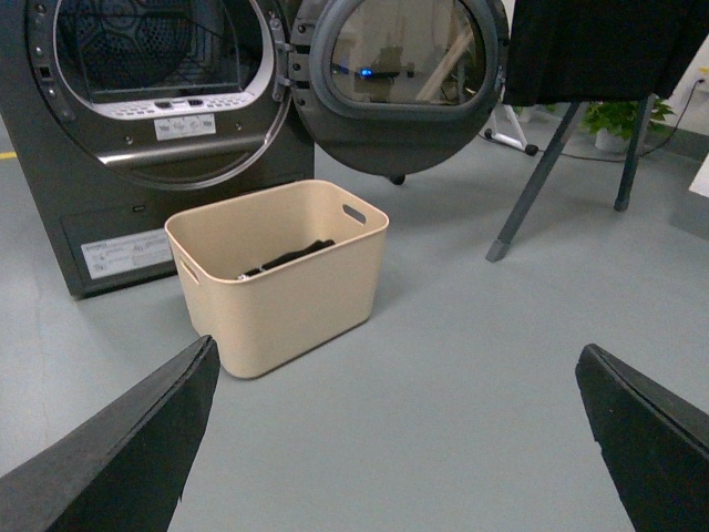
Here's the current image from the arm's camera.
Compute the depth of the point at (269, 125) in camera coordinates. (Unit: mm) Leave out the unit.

999

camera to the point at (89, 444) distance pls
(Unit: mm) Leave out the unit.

66

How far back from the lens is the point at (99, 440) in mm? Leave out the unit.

67

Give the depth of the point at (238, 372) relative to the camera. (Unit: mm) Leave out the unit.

801

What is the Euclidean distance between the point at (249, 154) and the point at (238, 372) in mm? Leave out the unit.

495

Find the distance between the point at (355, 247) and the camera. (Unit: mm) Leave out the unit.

821

